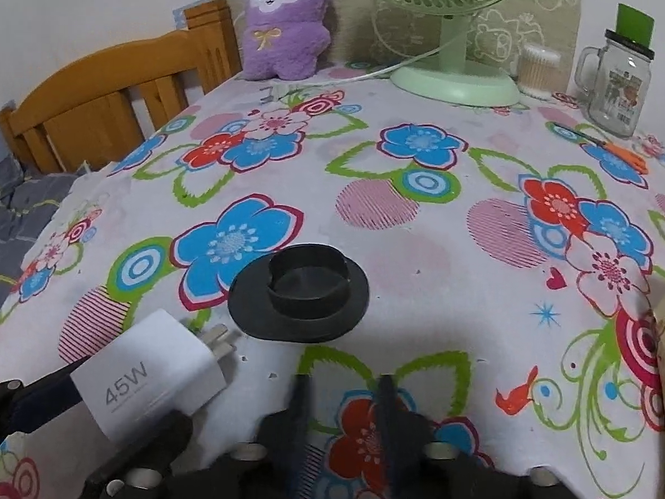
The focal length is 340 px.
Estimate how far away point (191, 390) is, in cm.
12.3
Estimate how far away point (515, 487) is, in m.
0.06
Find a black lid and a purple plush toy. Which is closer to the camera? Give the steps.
Black lid: at (299, 293), depth: about 16.8 cm
Purple plush toy: at (283, 39), depth: about 36.1 cm
Comparison: 16.8 < 36.1
Closer to the camera: black lid
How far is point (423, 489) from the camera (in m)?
0.07
